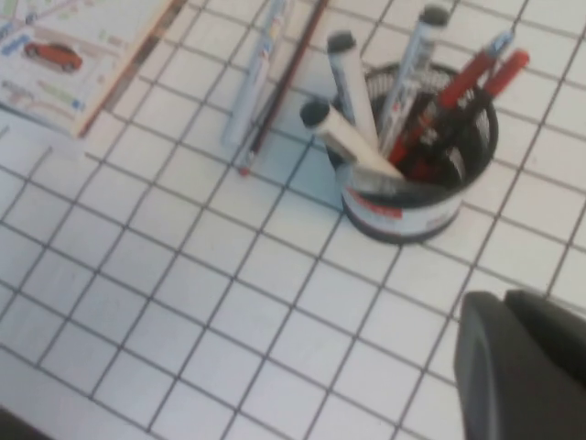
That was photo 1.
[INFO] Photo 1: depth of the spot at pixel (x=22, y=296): 41.4 cm
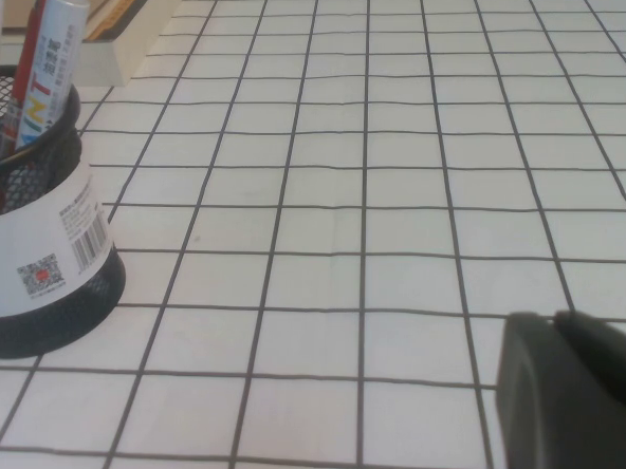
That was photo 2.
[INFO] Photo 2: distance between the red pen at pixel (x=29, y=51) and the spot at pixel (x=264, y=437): 17.9 cm
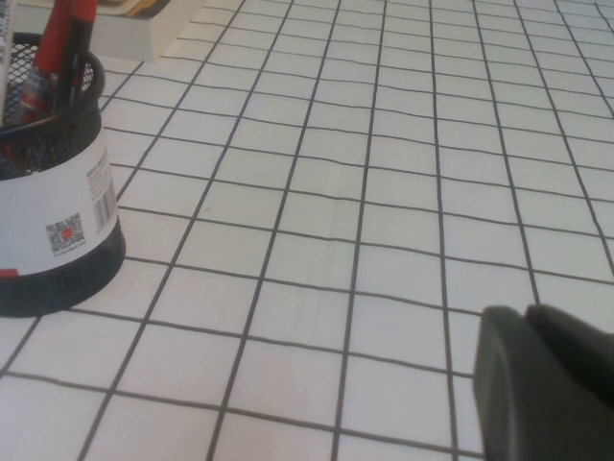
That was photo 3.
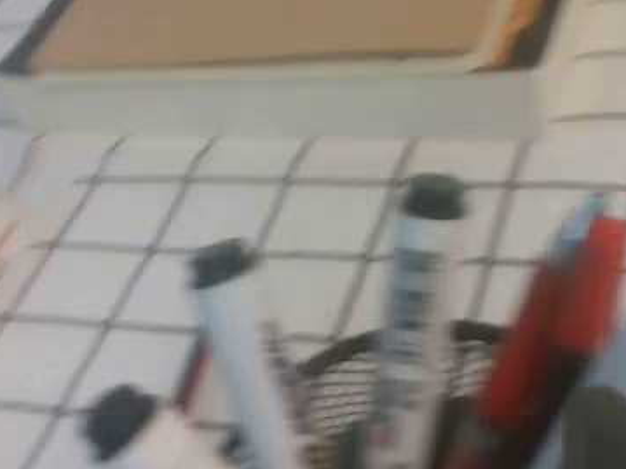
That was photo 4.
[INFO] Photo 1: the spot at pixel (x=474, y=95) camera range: 29.3 cm
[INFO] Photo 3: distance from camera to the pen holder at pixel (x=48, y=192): 23.7 cm
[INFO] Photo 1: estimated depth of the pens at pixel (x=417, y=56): 28.2 cm
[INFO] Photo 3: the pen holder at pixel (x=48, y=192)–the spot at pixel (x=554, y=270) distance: 25.9 cm
